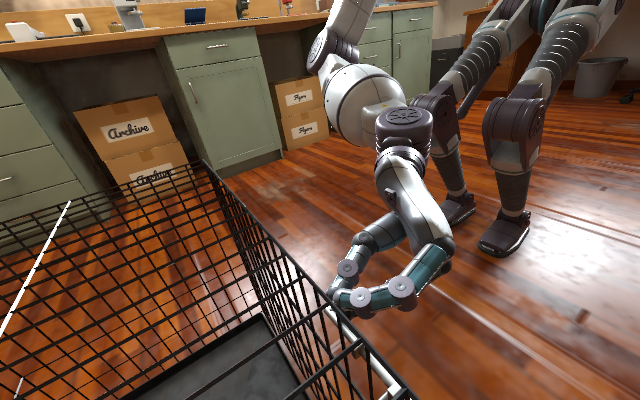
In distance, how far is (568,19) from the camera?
60.6 centimetres

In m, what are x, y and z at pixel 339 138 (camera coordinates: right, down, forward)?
(0.163, -0.515, 2.154)

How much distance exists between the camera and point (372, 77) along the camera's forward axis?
0.44 metres

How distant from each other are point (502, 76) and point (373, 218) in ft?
7.06

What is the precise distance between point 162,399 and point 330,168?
1.31 m

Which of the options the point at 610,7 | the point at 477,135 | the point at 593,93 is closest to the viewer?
the point at 610,7

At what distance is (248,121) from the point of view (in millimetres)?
1656

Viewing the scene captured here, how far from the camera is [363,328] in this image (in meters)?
0.69

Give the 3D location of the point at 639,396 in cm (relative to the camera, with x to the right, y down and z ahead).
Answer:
(61.1, 37.6, 49.2)

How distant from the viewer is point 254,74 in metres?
1.58

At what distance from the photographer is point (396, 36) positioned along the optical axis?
81.12 inches

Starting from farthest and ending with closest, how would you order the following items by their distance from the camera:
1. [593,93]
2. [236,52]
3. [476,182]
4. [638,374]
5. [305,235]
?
[593,93], [236,52], [476,182], [305,235], [638,374]

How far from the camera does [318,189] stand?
1.42m

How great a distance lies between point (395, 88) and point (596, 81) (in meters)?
2.68

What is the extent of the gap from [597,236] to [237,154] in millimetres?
1733

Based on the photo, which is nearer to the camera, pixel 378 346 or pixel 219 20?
pixel 378 346

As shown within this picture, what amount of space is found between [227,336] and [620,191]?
154.1 cm

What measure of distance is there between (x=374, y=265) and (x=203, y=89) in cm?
133.0

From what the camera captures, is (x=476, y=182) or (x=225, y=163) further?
(x=225, y=163)

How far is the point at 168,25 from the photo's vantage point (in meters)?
1.69

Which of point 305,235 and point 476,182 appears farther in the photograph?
point 476,182

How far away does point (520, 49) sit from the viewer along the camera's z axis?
2154mm

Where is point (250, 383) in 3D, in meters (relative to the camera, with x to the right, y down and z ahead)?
(-0.165, 0.436, 0.611)
